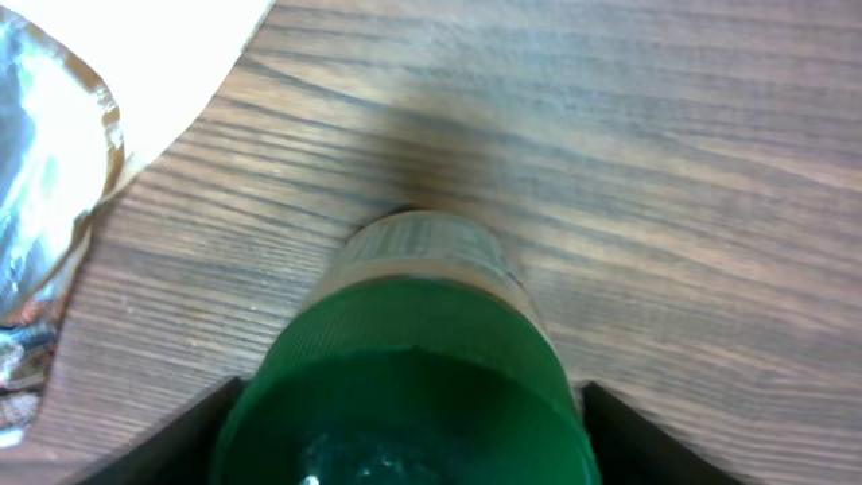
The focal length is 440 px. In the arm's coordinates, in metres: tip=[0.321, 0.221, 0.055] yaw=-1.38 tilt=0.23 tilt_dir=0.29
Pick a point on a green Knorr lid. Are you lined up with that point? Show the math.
Green Knorr lid: pixel (408, 364)
Where the gripper would land: (431, 304)
Error right in the picture ≈ -0.001 m
Error up in the picture ≈ 0.026 m, ignoring height (the point only appears below the landing spot because of the viewpoint)
Picture right, in the arm's axes = (cos(yaw), sin(yaw)) = (cos(-1.38), sin(-1.38)) = (0.190, -0.982)
Picture up, in the arm's axes = (-sin(yaw), cos(yaw)) = (0.982, 0.190)
Move = error right * picture right + error up * picture up = -0.001 * (0.190, -0.982) + 0.026 * (0.982, 0.190) = (0.025, 0.006) m
Goal = tip + move = (0.321, 0.221) + (0.025, 0.006) = (0.346, 0.227) m
Length of the move = sqrt(0.025^2 + 0.006^2) = 0.026 m
Lined up (within 0.02 m)? 0.026 >= 0.02, so no
